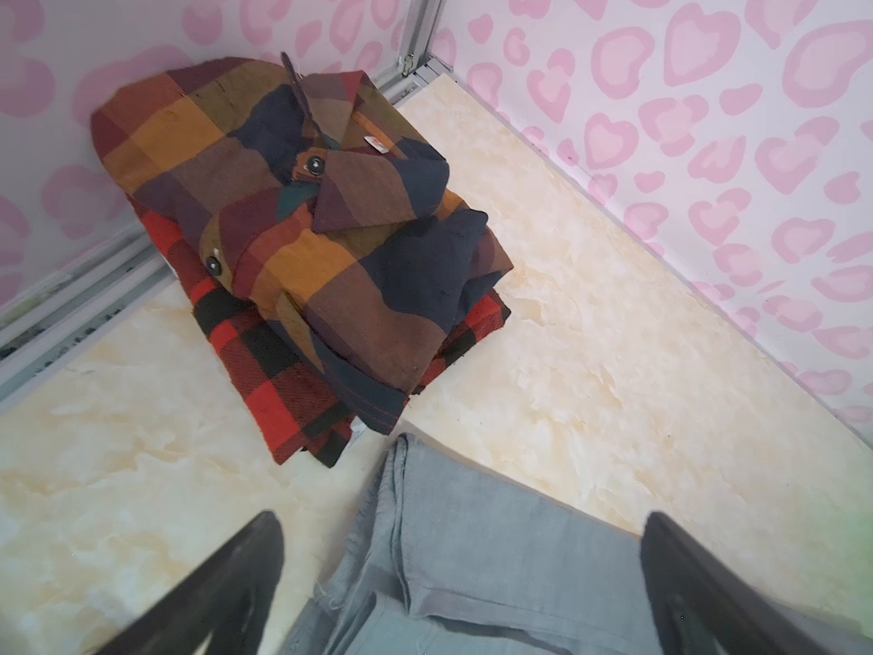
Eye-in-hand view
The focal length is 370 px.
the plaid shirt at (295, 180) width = 0.279 m
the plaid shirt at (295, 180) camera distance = 0.267 m
